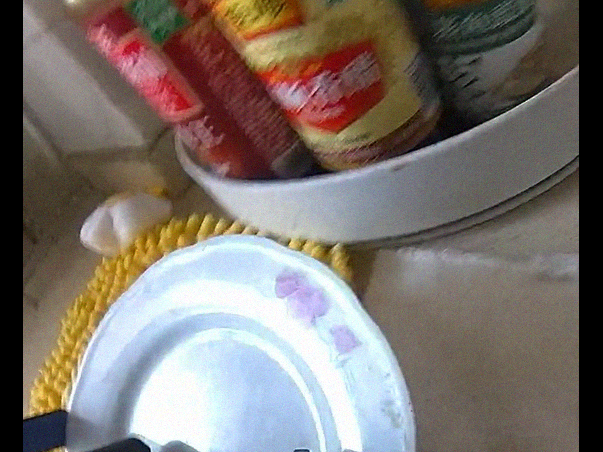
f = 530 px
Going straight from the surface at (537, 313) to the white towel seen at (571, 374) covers 0.03 m.
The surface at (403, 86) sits 0.21 m from the camera.
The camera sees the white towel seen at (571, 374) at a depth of 0.17 m.
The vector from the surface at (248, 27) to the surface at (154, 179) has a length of 0.24 m.
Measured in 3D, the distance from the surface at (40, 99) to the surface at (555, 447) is 0.45 m.
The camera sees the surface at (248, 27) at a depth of 0.19 m.
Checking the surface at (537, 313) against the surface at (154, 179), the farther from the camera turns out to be the surface at (154, 179).
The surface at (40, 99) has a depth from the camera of 0.42 m.
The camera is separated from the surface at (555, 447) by 0.16 m.
